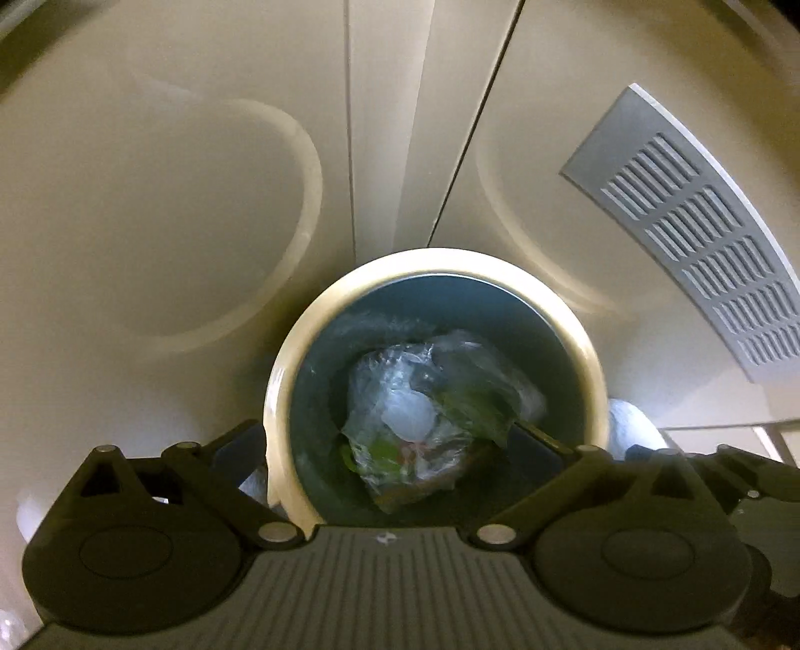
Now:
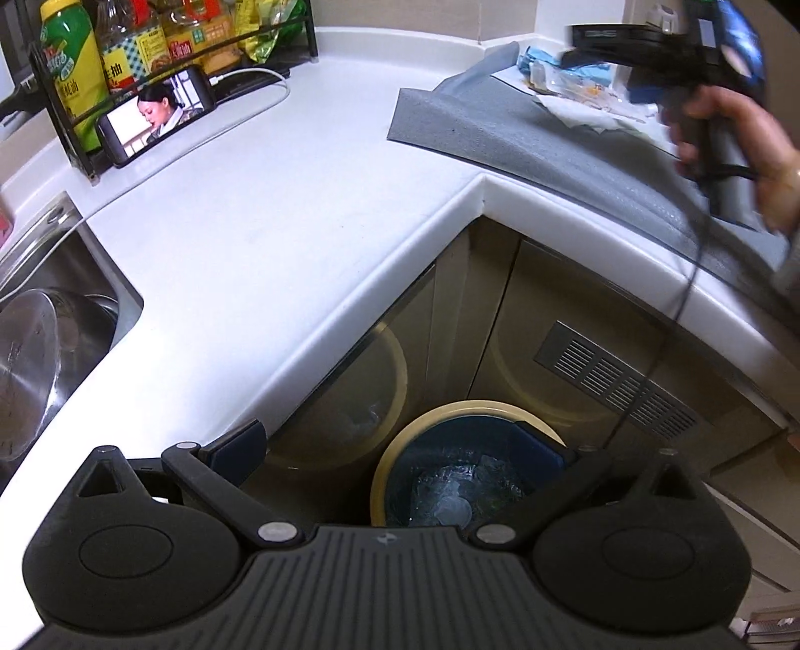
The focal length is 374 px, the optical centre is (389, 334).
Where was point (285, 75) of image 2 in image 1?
out of view
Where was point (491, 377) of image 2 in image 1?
[473, 203]
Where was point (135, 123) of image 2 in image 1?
out of view
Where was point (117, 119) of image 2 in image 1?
out of view
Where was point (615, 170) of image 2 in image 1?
out of view
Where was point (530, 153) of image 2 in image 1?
out of view
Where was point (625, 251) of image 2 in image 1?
out of view
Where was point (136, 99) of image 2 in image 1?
out of view
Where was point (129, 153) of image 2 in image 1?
out of view
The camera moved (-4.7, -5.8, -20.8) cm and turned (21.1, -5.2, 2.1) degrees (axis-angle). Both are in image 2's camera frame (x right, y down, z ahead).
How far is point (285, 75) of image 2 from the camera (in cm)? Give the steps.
In image 1: out of view, so can't triangulate
Depth: about 43.5 cm
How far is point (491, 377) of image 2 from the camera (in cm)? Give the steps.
In image 1: (473, 203)
Lens distortion: too large to triangulate
Depth: about 50.9 cm
